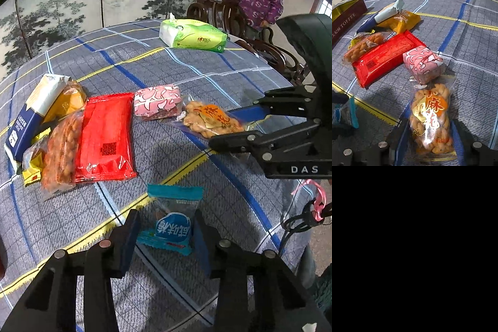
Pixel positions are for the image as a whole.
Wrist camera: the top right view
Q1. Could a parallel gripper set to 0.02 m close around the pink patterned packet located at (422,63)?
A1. No

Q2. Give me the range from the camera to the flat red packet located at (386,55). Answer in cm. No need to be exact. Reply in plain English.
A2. The distance between the lens and the flat red packet located at (386,55) is 16 cm.

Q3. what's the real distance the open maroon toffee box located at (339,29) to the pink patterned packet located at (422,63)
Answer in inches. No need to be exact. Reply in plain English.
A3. The open maroon toffee box located at (339,29) and the pink patterned packet located at (422,63) are 11 in apart.

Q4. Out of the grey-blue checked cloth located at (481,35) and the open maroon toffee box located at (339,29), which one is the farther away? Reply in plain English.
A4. In this photo, of the grey-blue checked cloth located at (481,35) and the open maroon toffee box located at (339,29), the more distant one is the open maroon toffee box.

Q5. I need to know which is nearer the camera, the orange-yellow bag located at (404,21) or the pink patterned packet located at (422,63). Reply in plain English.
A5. Between the orange-yellow bag located at (404,21) and the pink patterned packet located at (422,63), the lens is nearest to the pink patterned packet.

